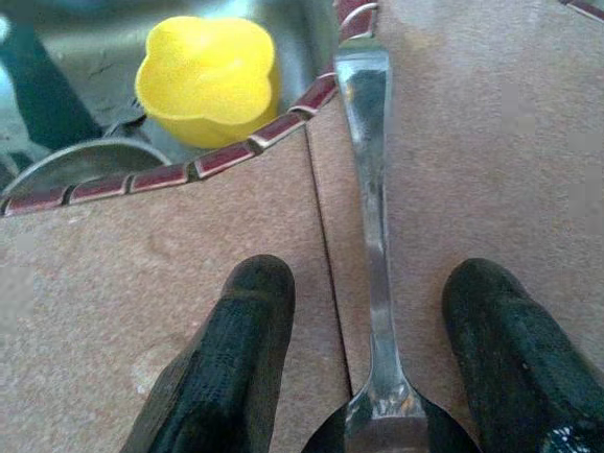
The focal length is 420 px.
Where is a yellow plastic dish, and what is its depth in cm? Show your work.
Position in the image: (207, 75)
Opposite edges: (135, 80), (279, 84)
Apparent size = √((279 − 135)² + (84 − 80)²) = 144 px
Real size ≈ 10.9 cm
Distance from the camera = focal length × real size ÷ apparent size = 420 × 10.9 ÷ 144 = 31.8 cm
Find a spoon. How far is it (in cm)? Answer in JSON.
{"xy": [389, 446], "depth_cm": 8.1}
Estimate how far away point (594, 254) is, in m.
0.109
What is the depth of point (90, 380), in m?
0.104
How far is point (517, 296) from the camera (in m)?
0.083
